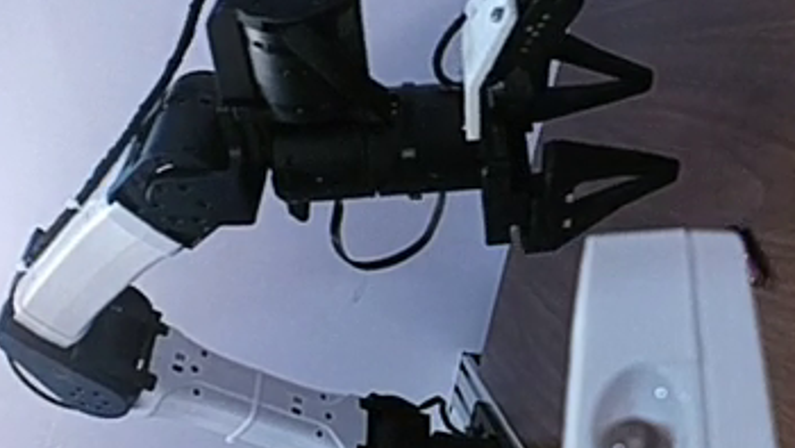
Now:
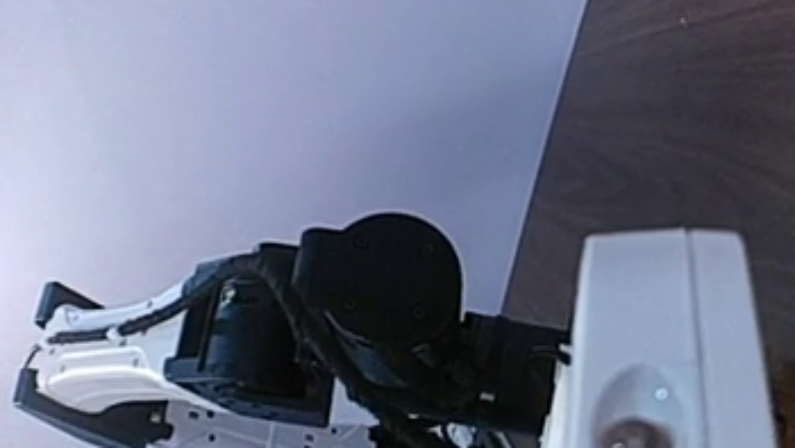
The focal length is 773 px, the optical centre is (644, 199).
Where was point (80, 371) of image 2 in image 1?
moved
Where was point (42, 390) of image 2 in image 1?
moved
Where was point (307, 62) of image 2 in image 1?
hidden
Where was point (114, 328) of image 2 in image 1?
moved
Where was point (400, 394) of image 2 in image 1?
moved
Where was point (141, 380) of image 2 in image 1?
moved
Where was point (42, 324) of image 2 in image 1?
moved
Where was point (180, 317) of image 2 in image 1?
moved
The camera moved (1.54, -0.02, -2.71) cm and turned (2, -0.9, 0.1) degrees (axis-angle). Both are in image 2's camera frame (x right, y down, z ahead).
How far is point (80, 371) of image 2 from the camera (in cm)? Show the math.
Match in image 1: it moved, so can't triangulate
Depth by eye ≈ 36.9 cm
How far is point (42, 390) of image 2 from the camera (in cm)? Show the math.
Match in image 1: it moved, so can't triangulate
Depth by eye ≈ 38.5 cm
